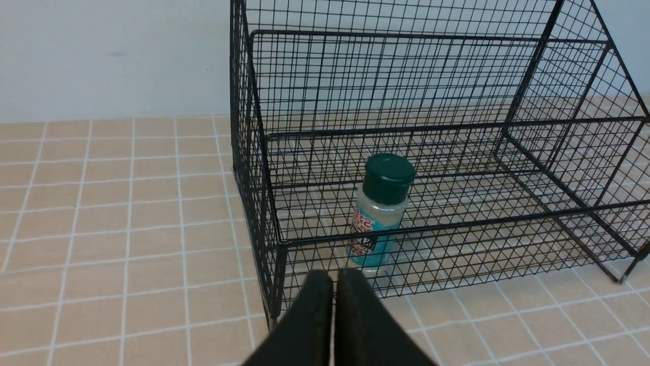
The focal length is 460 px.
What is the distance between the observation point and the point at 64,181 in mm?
460

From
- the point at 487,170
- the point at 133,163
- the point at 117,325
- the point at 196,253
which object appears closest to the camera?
the point at 117,325

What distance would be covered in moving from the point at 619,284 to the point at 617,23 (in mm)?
483

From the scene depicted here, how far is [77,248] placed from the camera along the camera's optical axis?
39.9 centimetres

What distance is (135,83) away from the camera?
548mm

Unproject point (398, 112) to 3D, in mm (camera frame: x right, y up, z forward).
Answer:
(105, 112, 672)

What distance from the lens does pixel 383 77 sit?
0.639m

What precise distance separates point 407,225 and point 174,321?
244 mm

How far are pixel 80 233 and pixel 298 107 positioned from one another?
0.319 metres

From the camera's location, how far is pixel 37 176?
46.1 cm

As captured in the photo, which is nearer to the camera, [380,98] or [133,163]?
[133,163]

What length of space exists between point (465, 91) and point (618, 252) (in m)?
0.324

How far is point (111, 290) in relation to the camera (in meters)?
0.371

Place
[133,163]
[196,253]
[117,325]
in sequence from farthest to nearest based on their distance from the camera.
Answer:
1. [133,163]
2. [196,253]
3. [117,325]

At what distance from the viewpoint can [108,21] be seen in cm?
49.8

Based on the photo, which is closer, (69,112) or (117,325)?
(117,325)

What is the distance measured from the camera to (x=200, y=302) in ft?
1.229

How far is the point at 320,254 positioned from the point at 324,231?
3.1 cm

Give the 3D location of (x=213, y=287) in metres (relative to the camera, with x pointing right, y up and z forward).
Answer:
(-0.096, -0.084, 0.387)

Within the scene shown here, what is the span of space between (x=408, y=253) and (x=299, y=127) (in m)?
0.230

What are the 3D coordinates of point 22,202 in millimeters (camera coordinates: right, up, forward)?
(-285, -13, 431)

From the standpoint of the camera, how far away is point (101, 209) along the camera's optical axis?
43.9cm

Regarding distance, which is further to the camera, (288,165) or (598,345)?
(288,165)
